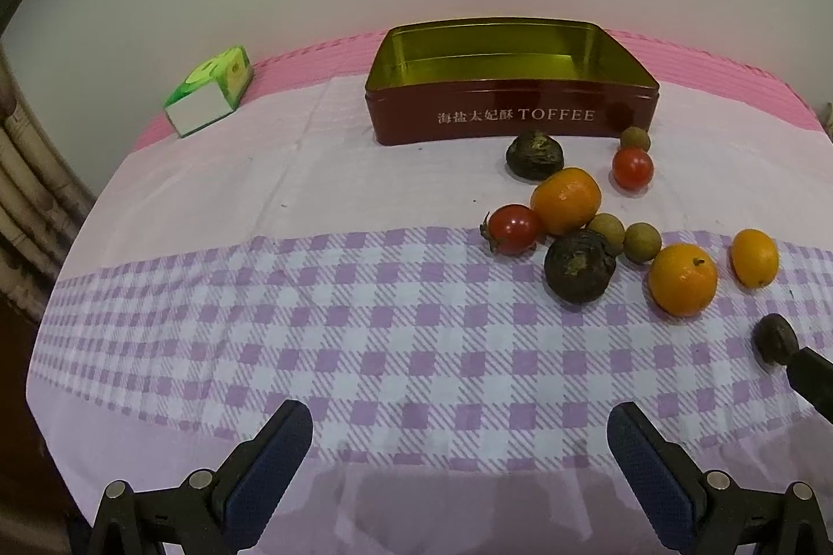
Q: How far should the jaws open to grab the tomato near (513, 228)? Reply in plain English.
A: Measured across, the tomato near (513, 228) comes to 0.030m.
Q: what's the real distance the dark wrinkled fruit near (580, 265) to the tomato near (513, 228)
Reply in plain English.
A: Taking depth into account, the dark wrinkled fruit near (580, 265) and the tomato near (513, 228) are 0.041m apart.
